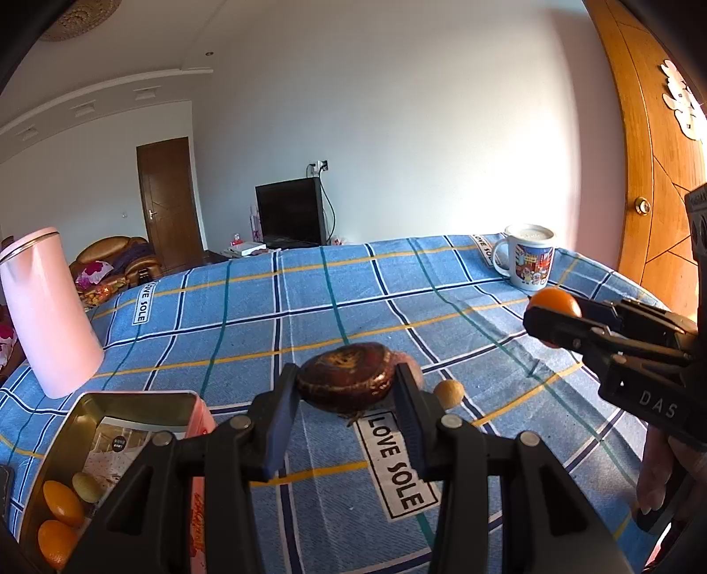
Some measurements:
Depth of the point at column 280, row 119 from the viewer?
1.73 m
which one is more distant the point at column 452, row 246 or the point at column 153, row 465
The point at column 452, row 246
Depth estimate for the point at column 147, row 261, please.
2.51 m
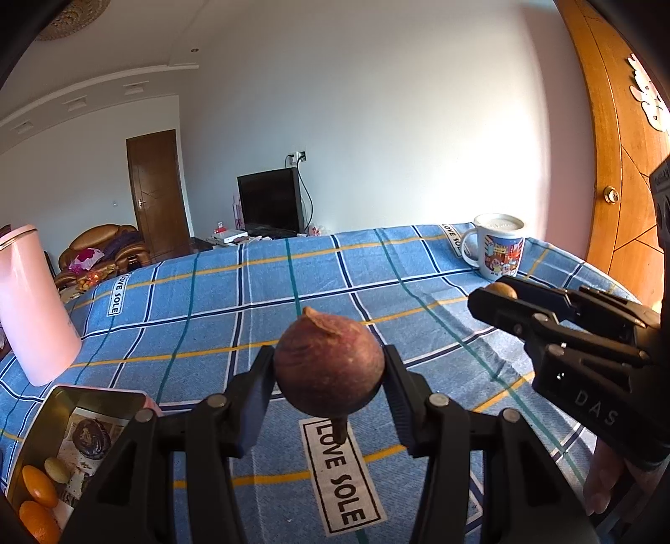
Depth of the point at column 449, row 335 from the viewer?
0.25 m
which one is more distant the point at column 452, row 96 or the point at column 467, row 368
The point at column 452, row 96
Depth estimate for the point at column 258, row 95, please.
1.65 m
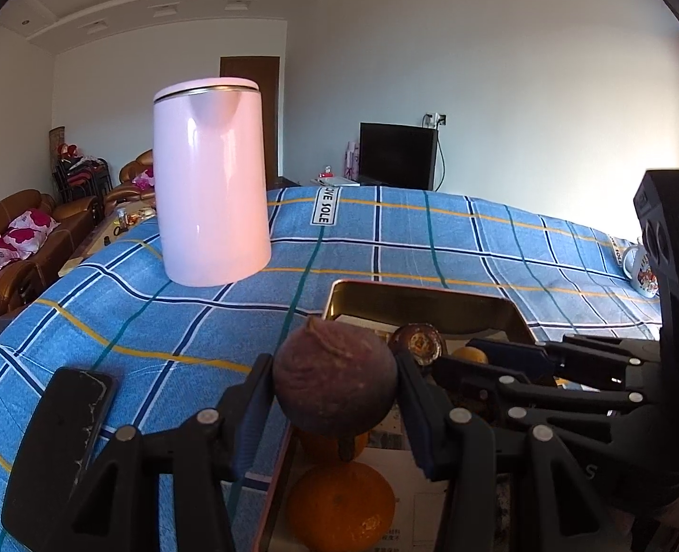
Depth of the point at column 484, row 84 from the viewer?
1.19 m
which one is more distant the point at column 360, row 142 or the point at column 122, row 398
The point at column 360, row 142
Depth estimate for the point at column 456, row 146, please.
1.52 m
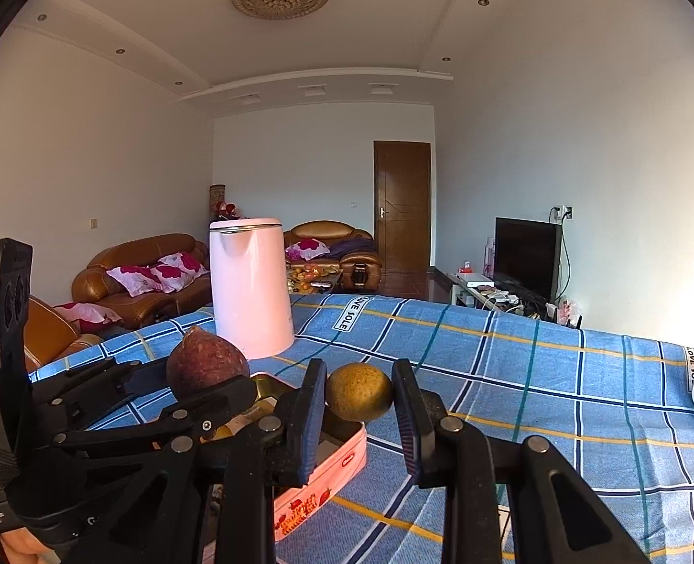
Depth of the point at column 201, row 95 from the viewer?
3.12 m
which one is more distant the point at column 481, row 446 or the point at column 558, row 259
The point at column 558, row 259
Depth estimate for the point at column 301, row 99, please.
3.74 m
